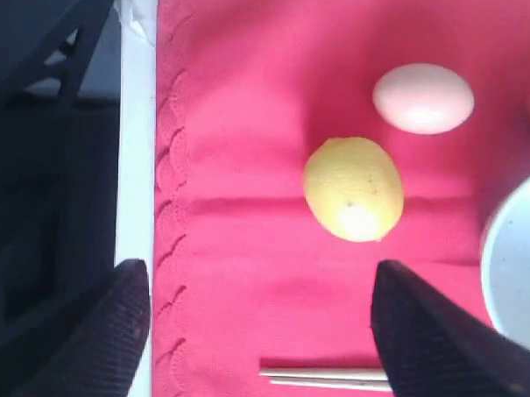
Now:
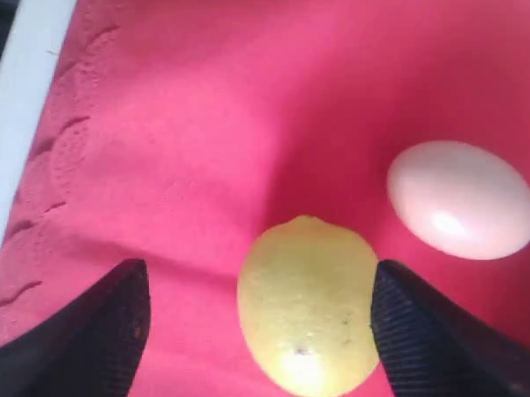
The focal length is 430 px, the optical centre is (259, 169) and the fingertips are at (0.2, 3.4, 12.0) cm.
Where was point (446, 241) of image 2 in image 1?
[419, 126]
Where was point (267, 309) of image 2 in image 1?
[324, 190]
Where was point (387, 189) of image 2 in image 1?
[375, 107]
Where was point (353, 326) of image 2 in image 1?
[376, 182]
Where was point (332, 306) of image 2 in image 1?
[360, 174]
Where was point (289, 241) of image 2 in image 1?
[326, 153]
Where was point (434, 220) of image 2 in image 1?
[407, 114]
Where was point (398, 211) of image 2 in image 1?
[385, 117]
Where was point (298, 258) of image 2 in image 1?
[333, 156]
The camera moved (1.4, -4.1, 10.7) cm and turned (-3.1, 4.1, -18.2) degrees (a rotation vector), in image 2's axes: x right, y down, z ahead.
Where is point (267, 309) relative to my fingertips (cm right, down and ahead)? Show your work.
Same point in image 1: (324, 190)
Lens distortion: small
Corrected for the turn = (324, 190) rotated by (3.1, -4.1, 18.2) degrees = (287, 181)
Disparity in y = 181 - 309 = -128 px
Pixels from centre = 181 - 169 = 12 px
Depth = (focal length × move down - pixels from centre × move ahead) / disparity = (430 × (-4.1) - 12 × 10.7) / (-128) = (-1763 - 128.4) / (-128) = -1891.4 / (-128) = 14.8 cm
Right of the camera = (x - centre x) × depth / focal length = (267 - 259) × 14.8 / 430 = 0.3 cm
Down from the camera = (y - centre y) × depth / focal length = (309 - 169) × 14.8 / 430 = 4.8 cm
Offset = (right, down, depth) - fingertips = (0.3, 4.8, 14.8) - (0.2, 3.4, 12.0) = (0.1, 1.4, 2.8) cm
Between the fingers? no
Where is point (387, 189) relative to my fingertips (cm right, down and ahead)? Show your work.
Same point in image 1: (375, 107)
Lens distortion: small
Corrected for the turn = (375, 107) rotated by (3.1, -4.1, 18.2) degrees = (361, 119)
Disparity in y = 119 - 189 = -70 px
Pixels from centre = 119 - 169 = -50 px
Depth = (focal length × move down - pixels from centre × move ahead) / disparity = (430 × (-4.1) - (-50) × 10.7) / (-70) = (-1763 - (-535)) / (-70) = -1228 / (-70) = 17.5 cm
Right of the camera = (x - centre x) × depth / focal length = (387 - 259) × 17.5 / 430 = 5.2 cm
Down from the camera = (y - centre y) × depth / focal length = (189 - 169) × 17.5 / 430 = 0.8 cm
Offset = (right, down, depth) - fingertips = (5.2, 0.8, 17.5) - (0.2, 3.4, 12.0) = (5.0, -2.6, 5.5) cm
Between the fingers? no
